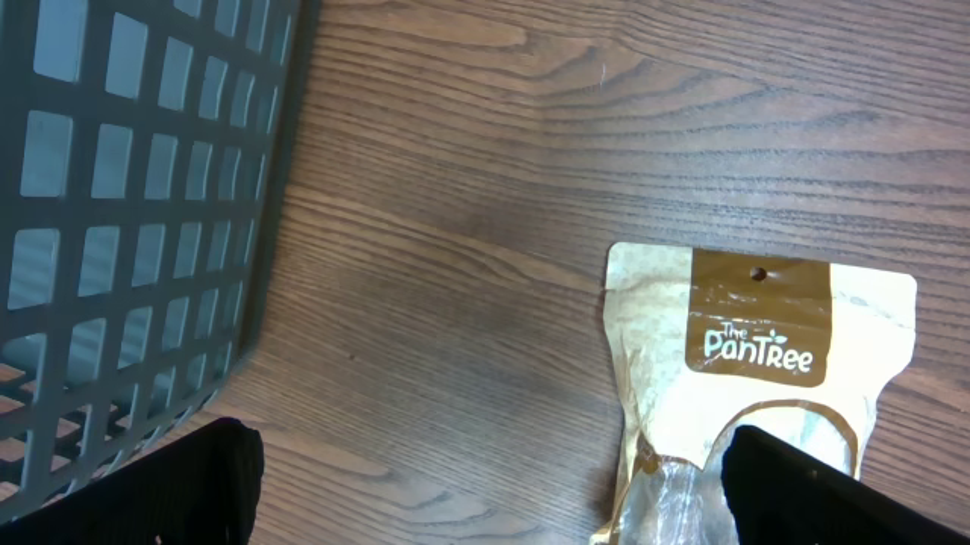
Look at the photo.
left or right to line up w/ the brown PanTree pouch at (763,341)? Right.
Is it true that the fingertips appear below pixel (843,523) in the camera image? No.
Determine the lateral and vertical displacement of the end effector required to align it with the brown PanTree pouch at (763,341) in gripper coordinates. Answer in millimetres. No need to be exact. Right by 140 millimetres, down by 69 millimetres.
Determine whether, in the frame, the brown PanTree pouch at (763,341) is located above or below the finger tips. Above.
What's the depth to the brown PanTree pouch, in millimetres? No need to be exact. Approx. 249 millimetres.
